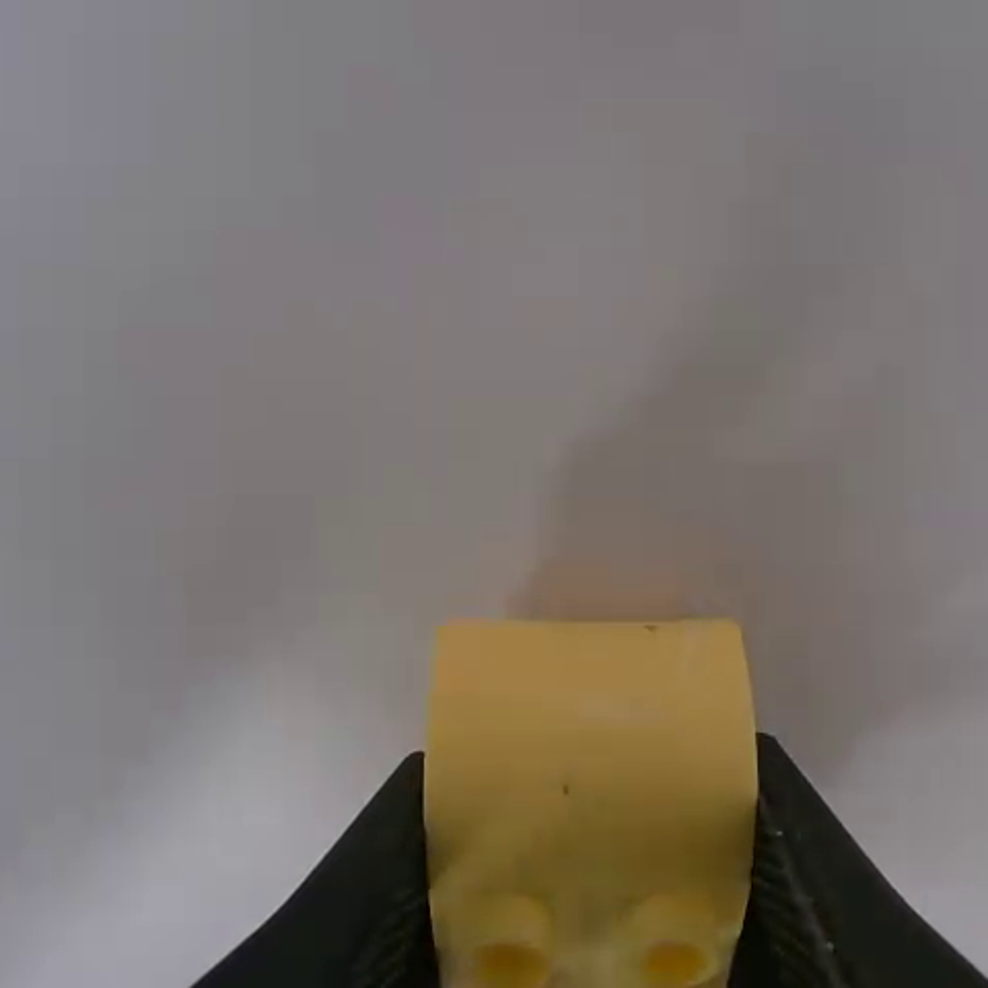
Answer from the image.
my fingertips and the yellow block at 591,764: how far apart?

About 0.8 inches.

